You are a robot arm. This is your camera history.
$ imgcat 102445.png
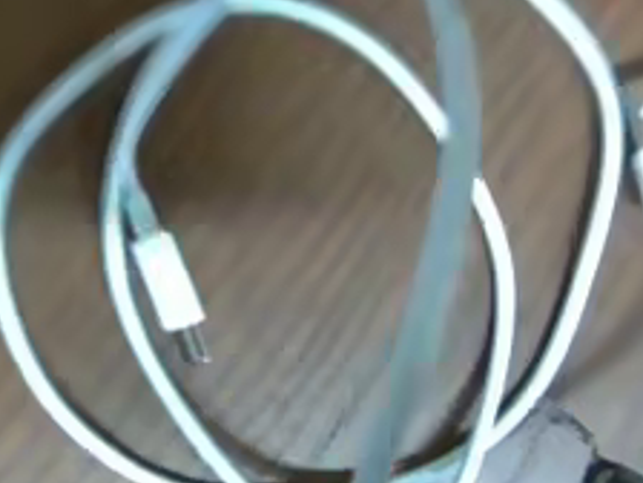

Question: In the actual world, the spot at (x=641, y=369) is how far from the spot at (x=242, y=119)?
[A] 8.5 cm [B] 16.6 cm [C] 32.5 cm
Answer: [A] 8.5 cm

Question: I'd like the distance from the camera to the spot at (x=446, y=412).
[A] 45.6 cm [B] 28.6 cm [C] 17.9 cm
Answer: [C] 17.9 cm

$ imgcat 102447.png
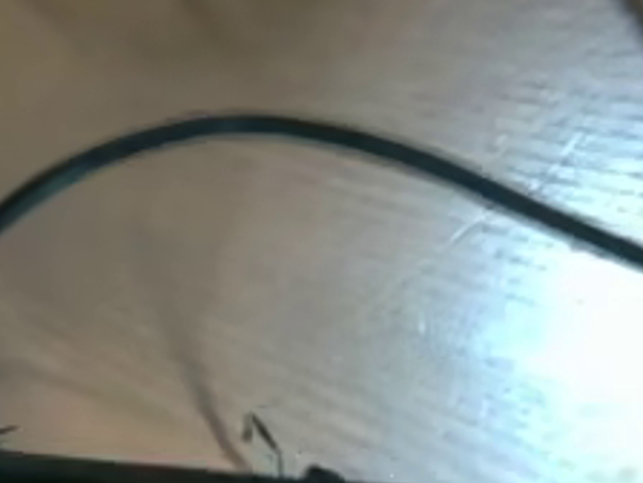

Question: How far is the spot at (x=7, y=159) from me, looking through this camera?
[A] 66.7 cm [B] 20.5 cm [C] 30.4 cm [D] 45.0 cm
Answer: [C] 30.4 cm

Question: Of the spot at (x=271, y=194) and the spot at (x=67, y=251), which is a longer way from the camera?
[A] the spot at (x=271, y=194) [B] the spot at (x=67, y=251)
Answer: [B] the spot at (x=67, y=251)

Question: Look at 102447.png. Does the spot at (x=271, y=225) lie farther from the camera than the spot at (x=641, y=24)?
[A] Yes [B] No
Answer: [A] Yes

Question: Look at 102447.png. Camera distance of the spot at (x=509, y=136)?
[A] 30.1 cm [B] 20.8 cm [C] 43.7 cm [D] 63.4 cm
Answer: [B] 20.8 cm

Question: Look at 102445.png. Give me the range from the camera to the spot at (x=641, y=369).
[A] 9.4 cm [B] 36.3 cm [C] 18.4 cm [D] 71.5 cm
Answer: [C] 18.4 cm

